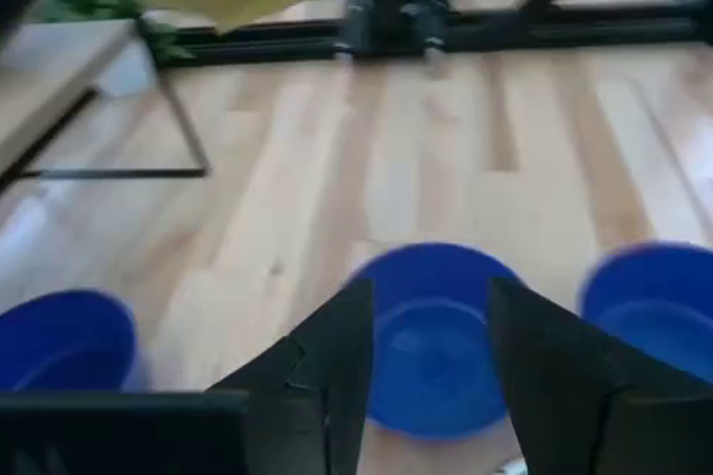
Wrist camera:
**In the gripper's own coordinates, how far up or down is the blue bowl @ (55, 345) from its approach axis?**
down by 12.9 centimetres

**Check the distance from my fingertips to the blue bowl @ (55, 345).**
roughly 31.3 centimetres

